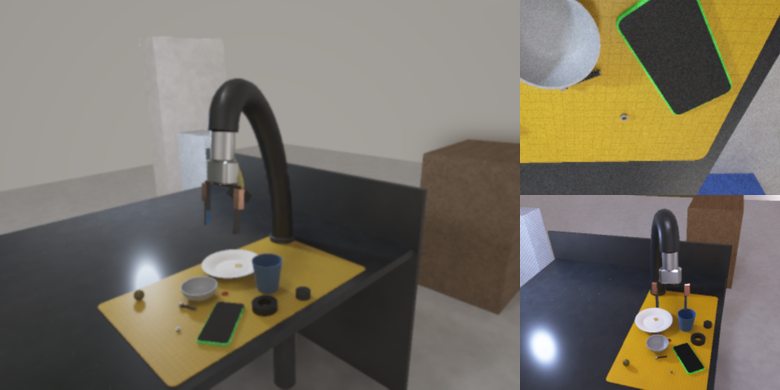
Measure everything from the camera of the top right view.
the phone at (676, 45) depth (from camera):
28 centimetres
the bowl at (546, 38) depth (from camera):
25 centimetres
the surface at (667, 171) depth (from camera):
45 centimetres
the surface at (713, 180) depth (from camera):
158 centimetres
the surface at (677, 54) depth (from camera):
29 centimetres
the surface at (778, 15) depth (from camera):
30 centimetres
